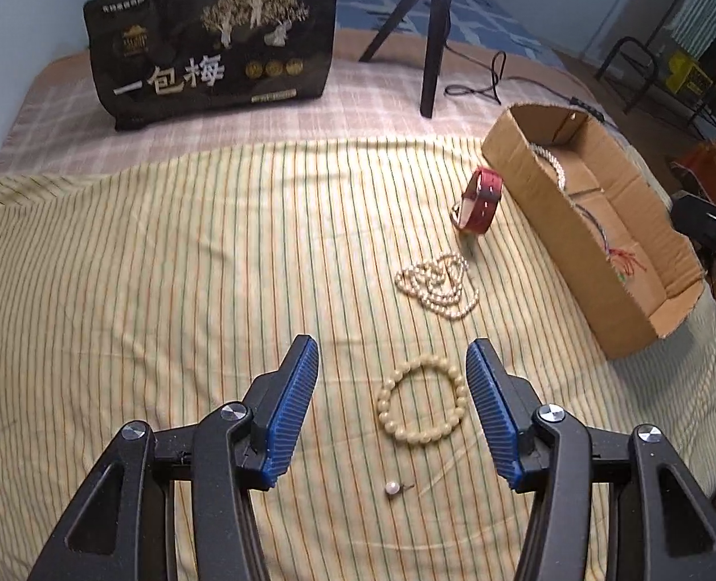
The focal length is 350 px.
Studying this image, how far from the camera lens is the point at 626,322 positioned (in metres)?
0.219

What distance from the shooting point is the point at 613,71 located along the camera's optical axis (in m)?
1.514

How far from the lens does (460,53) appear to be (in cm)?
44.2

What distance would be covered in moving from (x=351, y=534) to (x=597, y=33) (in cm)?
246.9

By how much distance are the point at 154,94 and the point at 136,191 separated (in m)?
0.100

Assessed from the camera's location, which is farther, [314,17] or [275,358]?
[314,17]

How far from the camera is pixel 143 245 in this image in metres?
0.226

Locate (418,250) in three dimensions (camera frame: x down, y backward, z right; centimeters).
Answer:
(-3.1, -26.7, 4.7)

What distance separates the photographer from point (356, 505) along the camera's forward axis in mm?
186

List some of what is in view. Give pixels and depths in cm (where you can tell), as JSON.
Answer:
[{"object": "pearl necklace", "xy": [439, 281]}, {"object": "cream bead bracelet", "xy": [423, 402]}, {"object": "black printed bag", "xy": [217, 39], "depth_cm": 23.5}, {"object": "small pearl earring", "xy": [392, 489], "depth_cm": 19.0}, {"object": "red-strap watch", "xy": [480, 201], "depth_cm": 24.4}, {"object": "black tripod", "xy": [433, 11], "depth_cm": 27.2}]

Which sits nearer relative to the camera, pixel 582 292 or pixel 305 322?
pixel 305 322

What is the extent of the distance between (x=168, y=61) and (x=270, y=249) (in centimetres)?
20.4

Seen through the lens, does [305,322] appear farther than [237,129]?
No

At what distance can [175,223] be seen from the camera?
0.782 ft

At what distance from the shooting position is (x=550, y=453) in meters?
0.066

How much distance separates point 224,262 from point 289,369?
0.518 feet

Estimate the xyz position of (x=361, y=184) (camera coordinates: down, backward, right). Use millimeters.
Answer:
(-88, -284, 2)

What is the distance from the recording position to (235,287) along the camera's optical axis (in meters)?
0.229
